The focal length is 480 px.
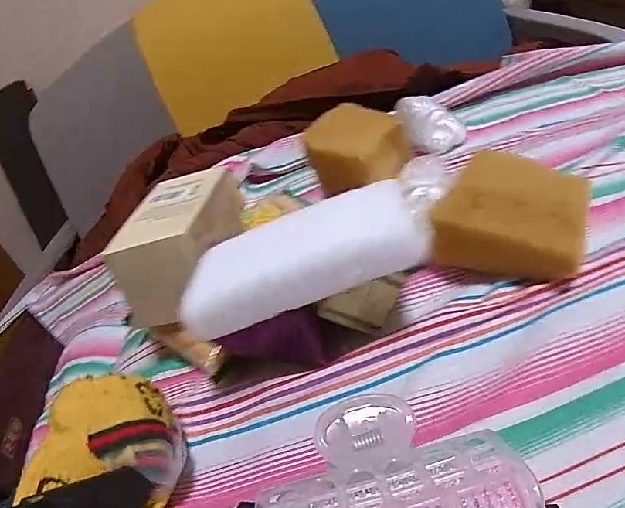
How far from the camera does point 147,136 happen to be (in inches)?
40.81

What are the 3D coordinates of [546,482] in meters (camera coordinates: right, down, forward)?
(0.072, 0.068, 0.121)

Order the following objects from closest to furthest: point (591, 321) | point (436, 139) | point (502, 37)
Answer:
point (591, 321), point (436, 139), point (502, 37)

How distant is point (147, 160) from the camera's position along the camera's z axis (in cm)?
71.2

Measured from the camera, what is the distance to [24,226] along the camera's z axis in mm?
1437

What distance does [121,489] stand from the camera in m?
0.158

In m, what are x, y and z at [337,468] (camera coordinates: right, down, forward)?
(0.005, 0.053, 0.110)

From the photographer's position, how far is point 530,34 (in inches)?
32.86

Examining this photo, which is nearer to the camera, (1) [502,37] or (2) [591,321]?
(2) [591,321]

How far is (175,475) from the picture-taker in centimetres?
17.2

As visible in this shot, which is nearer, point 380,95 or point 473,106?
point 473,106

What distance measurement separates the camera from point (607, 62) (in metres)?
0.404

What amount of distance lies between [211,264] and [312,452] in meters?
0.089

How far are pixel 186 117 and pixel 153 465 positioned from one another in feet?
3.148

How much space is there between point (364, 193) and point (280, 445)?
4.30 inches

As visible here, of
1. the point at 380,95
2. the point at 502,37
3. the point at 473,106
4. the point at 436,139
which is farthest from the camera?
the point at 502,37

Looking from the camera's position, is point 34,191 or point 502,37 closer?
point 502,37

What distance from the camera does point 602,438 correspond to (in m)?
0.124

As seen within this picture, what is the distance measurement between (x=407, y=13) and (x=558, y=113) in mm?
682

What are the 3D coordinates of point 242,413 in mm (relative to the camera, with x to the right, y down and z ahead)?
(-33, 71, 208)

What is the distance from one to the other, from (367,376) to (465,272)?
0.238 feet

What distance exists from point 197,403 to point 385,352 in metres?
0.100

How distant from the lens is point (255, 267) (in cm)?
17.9
